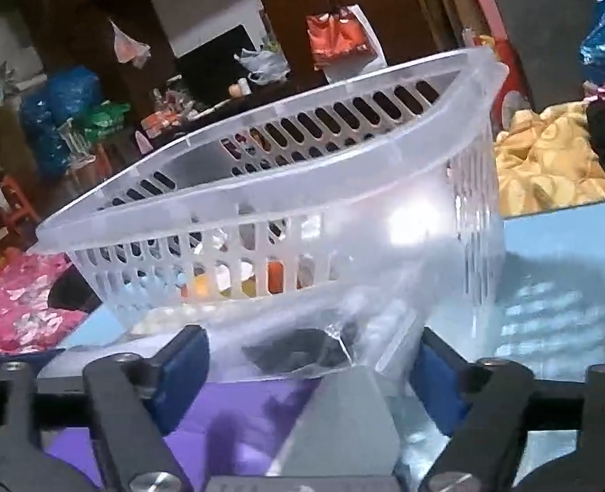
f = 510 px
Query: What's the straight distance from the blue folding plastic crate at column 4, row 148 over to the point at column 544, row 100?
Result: Not found.
Query: Which is farther from the spot the photo was taken from, the point at column 156, row 262 or the point at column 439, row 174?
Result: The point at column 156, row 262.
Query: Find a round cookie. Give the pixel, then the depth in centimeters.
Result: No round cookie in this image.
